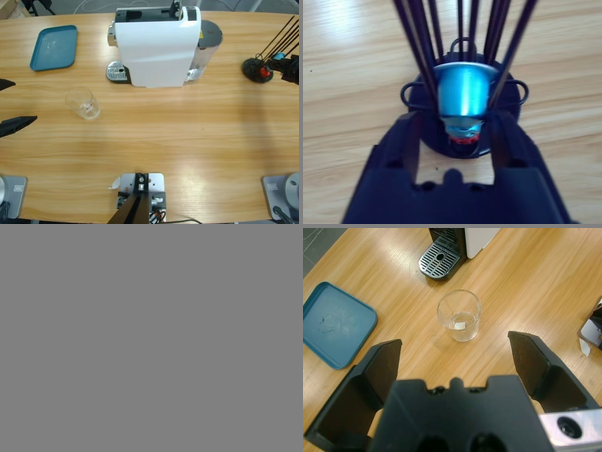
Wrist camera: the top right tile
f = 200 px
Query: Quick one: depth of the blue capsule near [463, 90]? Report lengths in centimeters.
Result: around 9.2 cm
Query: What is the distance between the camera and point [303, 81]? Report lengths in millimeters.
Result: around 221 mm
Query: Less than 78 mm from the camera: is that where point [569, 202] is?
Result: no
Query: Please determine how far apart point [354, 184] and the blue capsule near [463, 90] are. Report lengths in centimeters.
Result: around 15.5 cm
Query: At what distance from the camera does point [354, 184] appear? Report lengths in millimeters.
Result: around 185 mm
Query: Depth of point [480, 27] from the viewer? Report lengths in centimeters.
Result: around 23.3 cm
